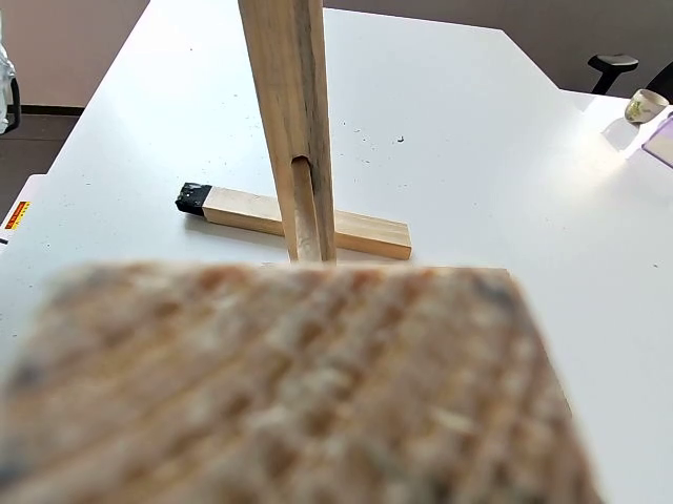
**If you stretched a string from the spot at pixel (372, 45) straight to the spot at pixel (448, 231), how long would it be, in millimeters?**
424 mm

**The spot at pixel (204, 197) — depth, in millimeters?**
302 mm

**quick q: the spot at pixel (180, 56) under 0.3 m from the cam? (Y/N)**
N

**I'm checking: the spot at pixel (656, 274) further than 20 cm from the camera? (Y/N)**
Y

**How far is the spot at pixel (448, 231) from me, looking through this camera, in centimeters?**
33.7 cm

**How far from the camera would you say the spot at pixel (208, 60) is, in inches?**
18.5 in

